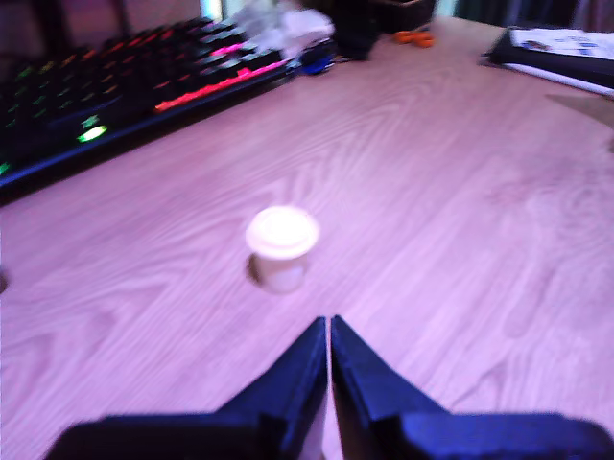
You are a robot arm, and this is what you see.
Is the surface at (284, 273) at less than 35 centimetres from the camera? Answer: yes
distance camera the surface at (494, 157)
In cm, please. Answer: 36.5 centimetres
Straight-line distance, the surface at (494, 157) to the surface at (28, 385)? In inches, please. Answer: 14.0 inches
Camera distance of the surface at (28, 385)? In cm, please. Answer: 20.0 centimetres
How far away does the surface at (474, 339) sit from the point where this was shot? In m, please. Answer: 0.226 metres
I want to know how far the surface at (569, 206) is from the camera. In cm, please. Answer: 31.4 centimetres
